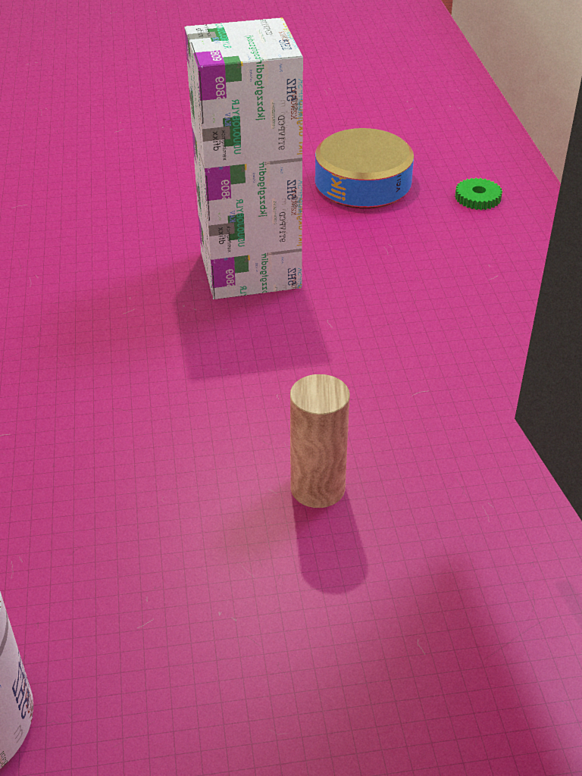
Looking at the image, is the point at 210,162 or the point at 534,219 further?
the point at 534,219

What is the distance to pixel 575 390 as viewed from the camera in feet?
1.677

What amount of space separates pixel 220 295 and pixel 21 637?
1.048 ft

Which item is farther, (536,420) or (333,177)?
(333,177)

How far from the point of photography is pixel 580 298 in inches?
19.23

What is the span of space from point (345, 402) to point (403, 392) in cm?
13.3

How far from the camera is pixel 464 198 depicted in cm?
88.5

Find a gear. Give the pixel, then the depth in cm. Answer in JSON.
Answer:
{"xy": [478, 193], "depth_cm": 89.1}

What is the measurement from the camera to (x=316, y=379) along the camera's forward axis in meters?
0.605

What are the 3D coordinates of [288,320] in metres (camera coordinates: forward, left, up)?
(0.775, 0.002, 0.051)

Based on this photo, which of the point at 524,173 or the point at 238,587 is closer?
the point at 238,587

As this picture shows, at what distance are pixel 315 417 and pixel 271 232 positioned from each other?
22.3 centimetres

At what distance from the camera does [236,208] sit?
744 mm

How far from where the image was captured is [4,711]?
1.602ft

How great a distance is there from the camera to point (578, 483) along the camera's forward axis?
0.527 metres

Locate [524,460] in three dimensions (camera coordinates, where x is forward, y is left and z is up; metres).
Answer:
(0.666, -0.150, -0.047)

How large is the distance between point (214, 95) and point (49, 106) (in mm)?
404

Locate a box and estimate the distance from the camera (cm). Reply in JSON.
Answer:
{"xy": [248, 154], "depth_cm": 71.7}

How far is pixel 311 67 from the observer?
109.3 cm
